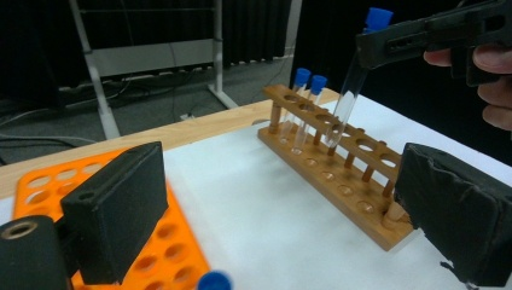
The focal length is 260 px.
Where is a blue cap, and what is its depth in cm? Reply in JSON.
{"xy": [379, 16], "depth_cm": 18.6}
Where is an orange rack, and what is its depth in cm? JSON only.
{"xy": [169, 266], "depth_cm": 19.2}
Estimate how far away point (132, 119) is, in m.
1.596
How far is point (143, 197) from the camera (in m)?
0.080
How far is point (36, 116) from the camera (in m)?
1.541
